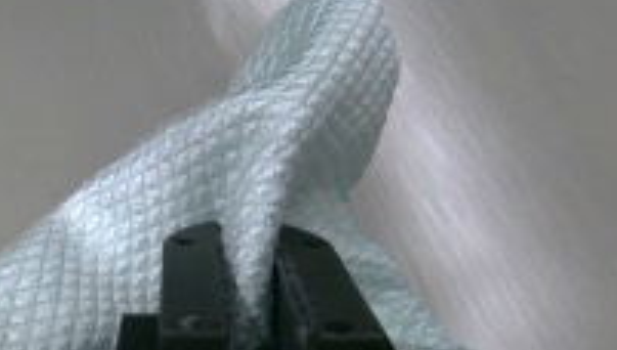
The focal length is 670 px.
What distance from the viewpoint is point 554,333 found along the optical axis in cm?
32.7

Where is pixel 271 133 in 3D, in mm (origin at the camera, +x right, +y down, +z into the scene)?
(-7, -8, 129)

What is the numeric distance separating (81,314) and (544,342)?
0.27 metres

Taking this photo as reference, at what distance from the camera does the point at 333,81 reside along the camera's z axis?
144 mm

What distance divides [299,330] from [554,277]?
284 millimetres

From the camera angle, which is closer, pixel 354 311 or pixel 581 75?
pixel 354 311

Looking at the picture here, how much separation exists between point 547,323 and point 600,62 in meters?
0.15

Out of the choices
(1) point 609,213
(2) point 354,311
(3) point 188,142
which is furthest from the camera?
(1) point 609,213

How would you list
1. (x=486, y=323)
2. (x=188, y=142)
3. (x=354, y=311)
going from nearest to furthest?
(x=354, y=311), (x=188, y=142), (x=486, y=323)

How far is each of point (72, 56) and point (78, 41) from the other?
0.01 meters

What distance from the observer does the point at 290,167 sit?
126 millimetres

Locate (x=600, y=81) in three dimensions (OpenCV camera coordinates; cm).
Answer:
(15.0, -4.8, 39.4)

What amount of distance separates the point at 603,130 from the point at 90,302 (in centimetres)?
33.3

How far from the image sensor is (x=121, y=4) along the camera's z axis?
357mm

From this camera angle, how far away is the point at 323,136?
0.14 metres

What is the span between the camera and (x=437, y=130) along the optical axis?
1.185ft

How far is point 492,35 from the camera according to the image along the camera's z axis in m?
0.39

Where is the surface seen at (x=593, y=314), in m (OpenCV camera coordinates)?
(0.129, 0.065, 0.334)

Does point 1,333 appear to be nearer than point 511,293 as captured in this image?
Yes

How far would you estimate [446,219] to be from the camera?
34.1cm

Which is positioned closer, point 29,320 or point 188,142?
point 29,320

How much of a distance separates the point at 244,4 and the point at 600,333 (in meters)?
0.24

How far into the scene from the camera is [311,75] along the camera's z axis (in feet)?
0.47
